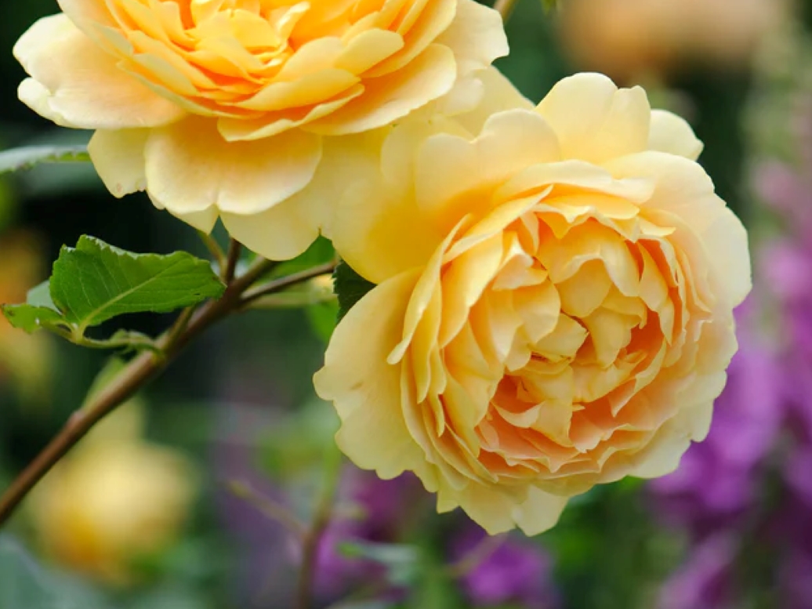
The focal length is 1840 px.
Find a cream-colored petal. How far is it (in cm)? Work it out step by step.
Location: (371, 382)
Opposite edges: (369, 291), (378, 476)
Span in pixels = sqrt((378 - 369)**2 + (476 - 291)**2) = 185 px
Actual span ~ 3.6 cm
Depth = focal length * actual span / span in pixels = 1840 * 3.6 / 185 = 35.8 cm
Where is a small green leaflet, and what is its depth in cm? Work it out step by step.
Location: (111, 288)
Opposite edges: (2, 309), (213, 273)
Span in pixels = sqrt((213 - 2)**2 + (309 - 273)**2) = 214 px
Actual span ~ 4.2 cm
Depth = focal length * actual span / span in pixels = 1840 * 4.2 / 214 = 36.1 cm
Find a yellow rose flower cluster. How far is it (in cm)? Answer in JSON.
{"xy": [411, 133], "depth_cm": 35.5}
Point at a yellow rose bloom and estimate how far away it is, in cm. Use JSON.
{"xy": [255, 15], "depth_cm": 35.4}
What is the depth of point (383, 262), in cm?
35.6
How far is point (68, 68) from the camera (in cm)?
36.2
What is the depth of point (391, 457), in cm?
36.0
